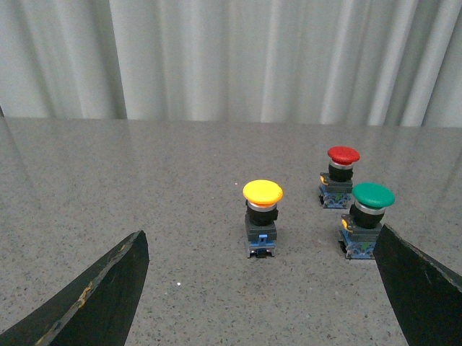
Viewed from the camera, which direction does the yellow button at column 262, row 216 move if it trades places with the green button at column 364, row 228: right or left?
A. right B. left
A
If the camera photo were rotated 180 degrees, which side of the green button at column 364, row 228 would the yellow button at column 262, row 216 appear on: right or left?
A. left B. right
B
